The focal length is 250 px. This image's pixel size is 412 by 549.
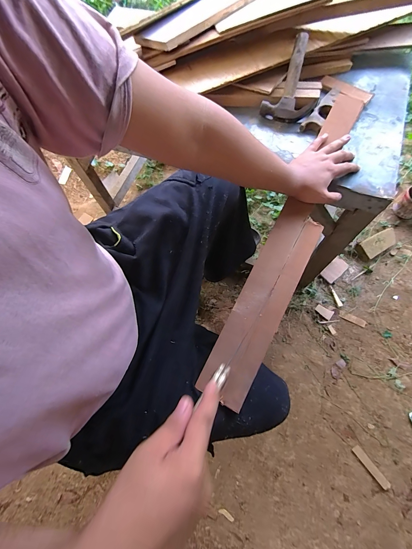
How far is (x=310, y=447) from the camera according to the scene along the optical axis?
846mm

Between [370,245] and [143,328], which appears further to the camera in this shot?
[370,245]

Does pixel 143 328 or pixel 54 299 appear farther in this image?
pixel 143 328

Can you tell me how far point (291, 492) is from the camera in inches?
31.81

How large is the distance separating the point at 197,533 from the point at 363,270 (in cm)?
110.0

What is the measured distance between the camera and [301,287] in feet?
3.42

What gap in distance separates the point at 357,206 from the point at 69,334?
24.48 inches

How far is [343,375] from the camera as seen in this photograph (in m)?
0.92

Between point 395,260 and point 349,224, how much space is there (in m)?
0.61

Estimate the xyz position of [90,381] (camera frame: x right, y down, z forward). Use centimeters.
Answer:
(-14.3, 13.3, 31.5)

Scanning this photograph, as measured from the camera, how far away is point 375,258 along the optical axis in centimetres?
106.3

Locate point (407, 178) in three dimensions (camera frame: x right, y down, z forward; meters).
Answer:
(0.920, -0.440, 1.159)

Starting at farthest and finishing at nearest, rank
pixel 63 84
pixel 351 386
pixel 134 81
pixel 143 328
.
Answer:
pixel 351 386, pixel 143 328, pixel 134 81, pixel 63 84

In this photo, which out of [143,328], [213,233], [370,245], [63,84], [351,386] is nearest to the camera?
[63,84]

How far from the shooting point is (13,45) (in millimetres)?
192

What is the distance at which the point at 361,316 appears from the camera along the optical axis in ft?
3.26

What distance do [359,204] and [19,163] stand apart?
62.4cm

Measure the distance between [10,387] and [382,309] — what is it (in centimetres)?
115.9

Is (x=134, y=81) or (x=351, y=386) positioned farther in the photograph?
(x=351, y=386)

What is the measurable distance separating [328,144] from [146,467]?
0.64 meters

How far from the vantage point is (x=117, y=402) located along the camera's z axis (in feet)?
1.46

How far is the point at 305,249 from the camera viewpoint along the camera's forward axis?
523mm

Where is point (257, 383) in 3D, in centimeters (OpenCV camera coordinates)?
(10.4, 22.3, 51.7)
